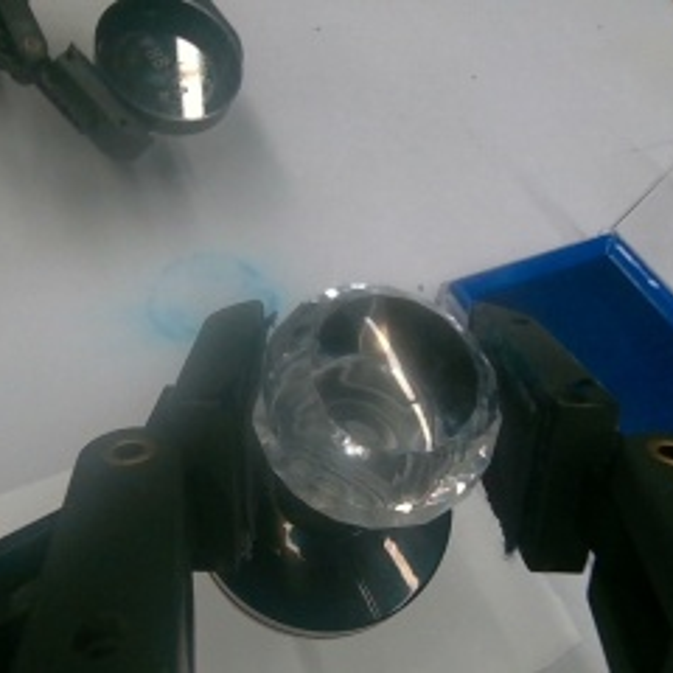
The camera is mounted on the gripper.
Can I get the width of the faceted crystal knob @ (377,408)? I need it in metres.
approx. 0.034 metres
